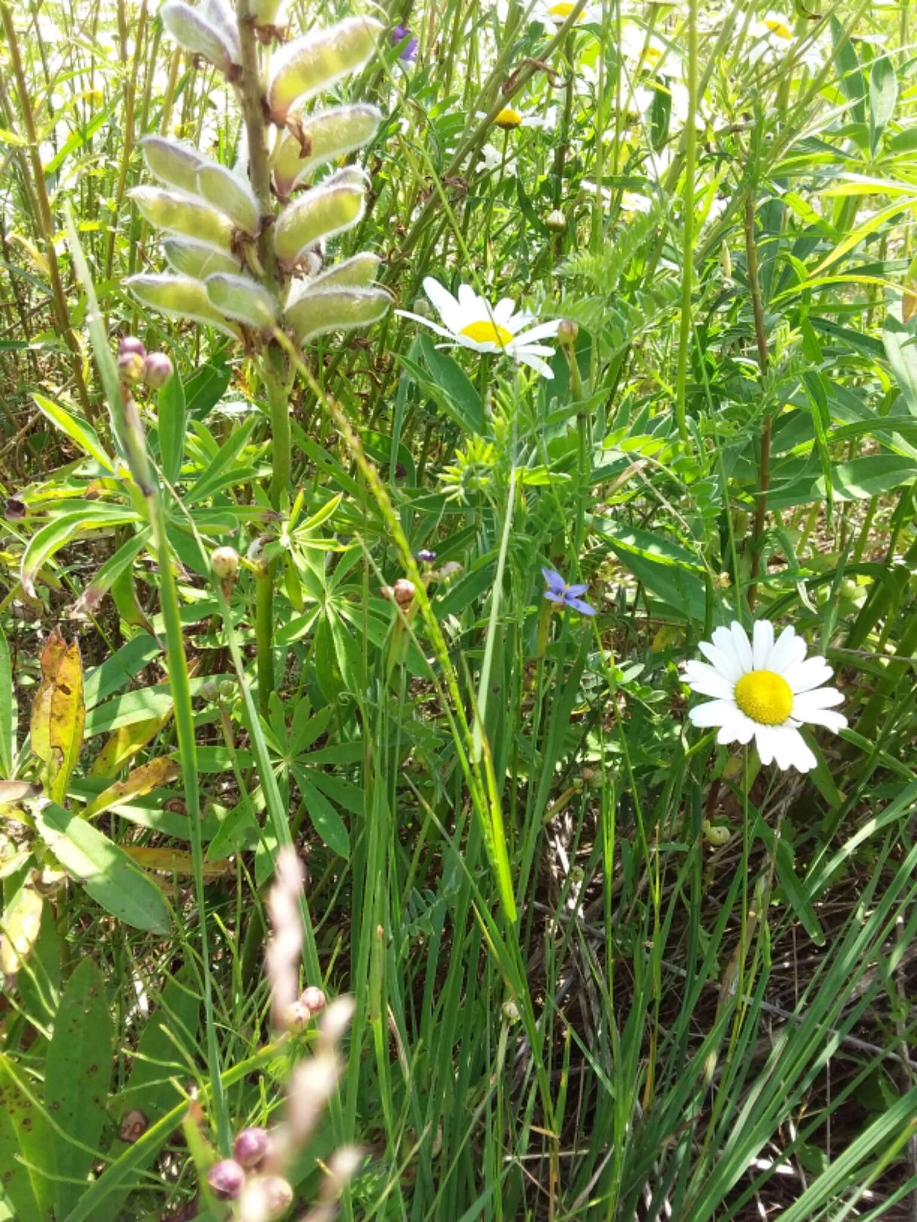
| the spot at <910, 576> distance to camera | 0.52 meters |
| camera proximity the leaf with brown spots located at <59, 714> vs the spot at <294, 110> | the spot at <294, 110> |
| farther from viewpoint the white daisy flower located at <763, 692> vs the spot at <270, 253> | the white daisy flower located at <763, 692> |
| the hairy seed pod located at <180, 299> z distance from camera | 0.39 meters |
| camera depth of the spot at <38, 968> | 0.41 meters |
